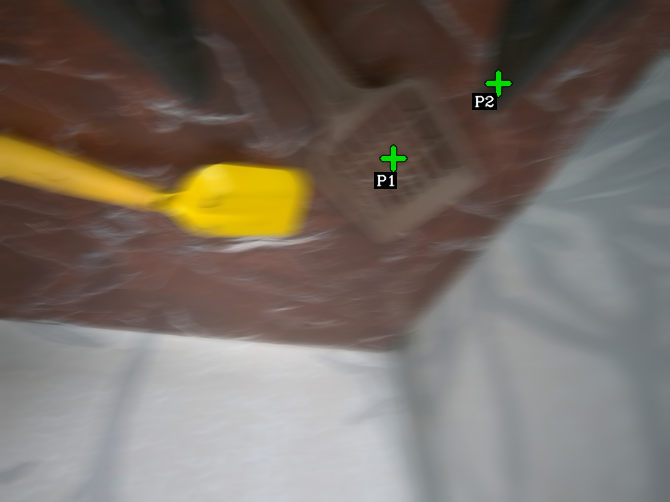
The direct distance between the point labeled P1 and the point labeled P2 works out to 13.0 cm.
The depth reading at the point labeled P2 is 8.6 cm.
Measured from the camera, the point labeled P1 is 21.4 cm away.
